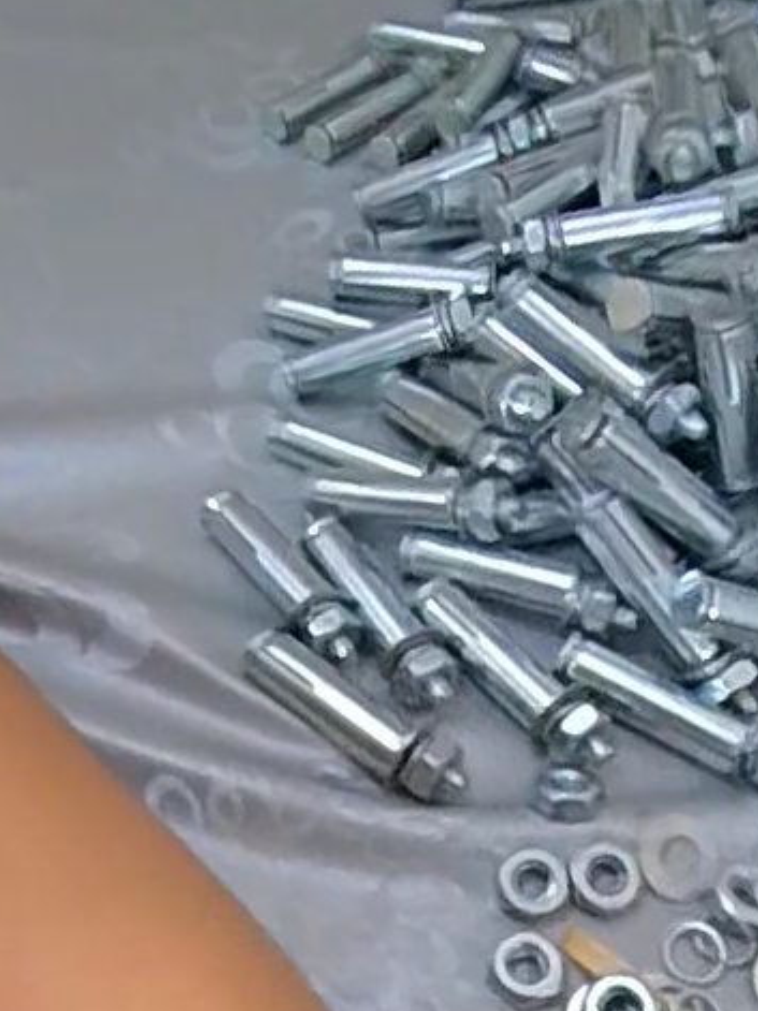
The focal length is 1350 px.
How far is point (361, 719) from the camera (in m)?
0.28
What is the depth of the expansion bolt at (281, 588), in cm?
30.8
